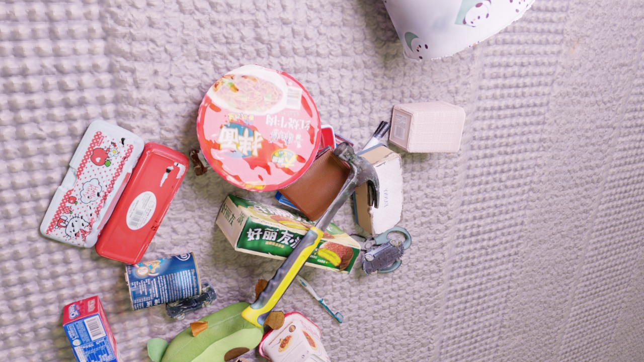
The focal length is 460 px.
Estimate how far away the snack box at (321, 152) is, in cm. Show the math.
Edges: (343, 137), (283, 204)
Real size ≈ 16.6 cm
Size in pixels = √((343 - 283)² + (204 - 137)²) = 90 px
Distance from the camera = focal length × real size / size in pixels = 460 × 16.6 / 90 = 84.8 cm
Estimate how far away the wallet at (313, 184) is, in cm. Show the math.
Edges: (294, 208), (343, 161)
Real size ≈ 12.0 cm
Size in pixels = √((343 - 294)² + (208 - 161)²) = 68 px
Distance from the camera = focal length × real size / size in pixels = 460 × 12.0 / 68 = 81.2 cm
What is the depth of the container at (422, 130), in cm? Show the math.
Edges: (390, 127), (463, 127)
Real size ≈ 14.0 cm
Size in pixels = 463 - 390 = 73 px
Distance from the camera = focal length × real size / size in pixels = 460 × 14.0 / 73 = 88.2 cm
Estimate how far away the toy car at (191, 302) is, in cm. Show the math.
Edges: (168, 315), (214, 289)
Real size ≈ 9.5 cm
Size in pixels = √((214 - 168)² + (315 - 289)²) = 53 px
Distance from the camera = focal length × real size / size in pixels = 460 × 9.5 / 53 = 82.5 cm
